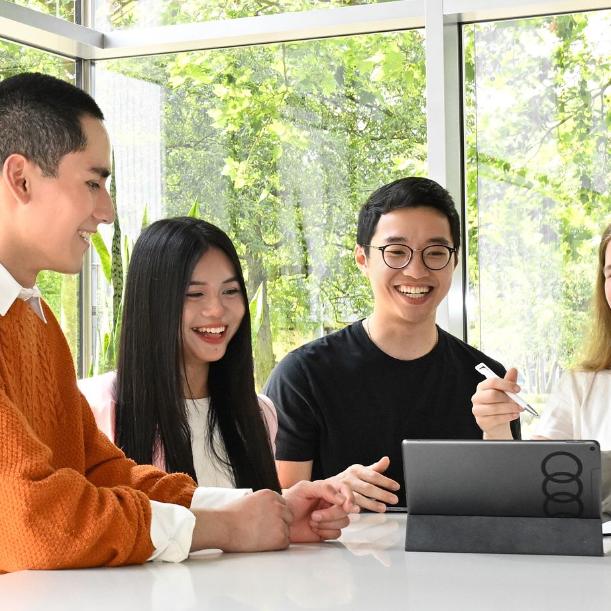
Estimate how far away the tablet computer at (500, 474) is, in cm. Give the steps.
Endpoints: (404, 479), (600, 479)
True size ≈ 25.1 cm
Size in pixels = 600 - 404 = 196 px
Focal length ≈ 1060 px
Depth = focal length × true size / size in pixels = 1060 × 25.1 / 196 = 135.7 cm
